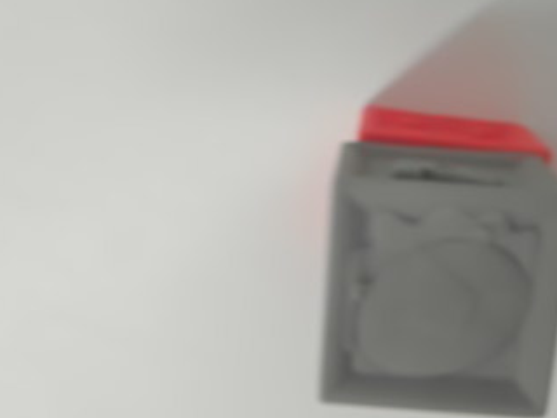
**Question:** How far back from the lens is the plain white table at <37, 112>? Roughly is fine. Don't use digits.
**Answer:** Thirty centimetres

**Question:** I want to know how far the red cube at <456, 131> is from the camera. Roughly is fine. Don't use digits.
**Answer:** Twenty-seven centimetres

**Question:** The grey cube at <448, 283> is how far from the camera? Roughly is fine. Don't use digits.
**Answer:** Nineteen centimetres

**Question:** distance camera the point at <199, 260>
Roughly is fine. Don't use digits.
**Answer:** Thirty-one centimetres

